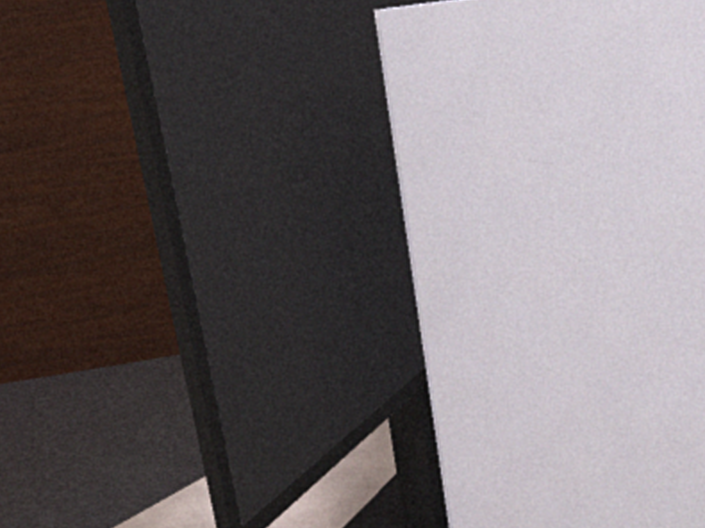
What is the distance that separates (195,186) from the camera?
0.514 metres

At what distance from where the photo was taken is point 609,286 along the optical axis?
34.6cm

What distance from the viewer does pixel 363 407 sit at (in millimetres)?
648

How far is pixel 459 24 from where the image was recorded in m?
0.365

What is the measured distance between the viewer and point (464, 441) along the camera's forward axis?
1.370 feet

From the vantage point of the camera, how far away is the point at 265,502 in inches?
21.87

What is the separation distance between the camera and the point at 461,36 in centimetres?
36.6

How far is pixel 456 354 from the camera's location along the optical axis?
1.339 ft
